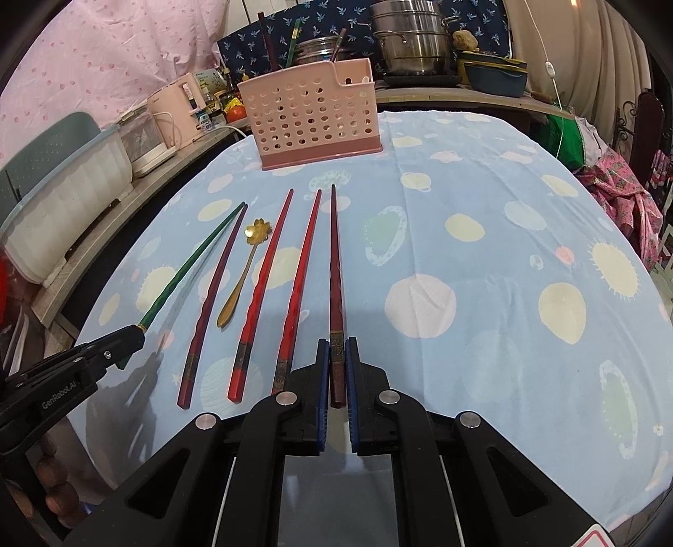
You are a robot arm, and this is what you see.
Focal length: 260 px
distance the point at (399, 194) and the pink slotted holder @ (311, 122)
18.0 cm or so.

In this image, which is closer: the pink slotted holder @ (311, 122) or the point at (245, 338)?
The nearer one is the point at (245, 338).

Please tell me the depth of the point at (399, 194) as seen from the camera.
The point at (399, 194) sits about 24.5 cm away.

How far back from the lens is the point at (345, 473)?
Its depth is about 10.1 cm.

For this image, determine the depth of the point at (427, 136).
Depth: 35.8 cm.

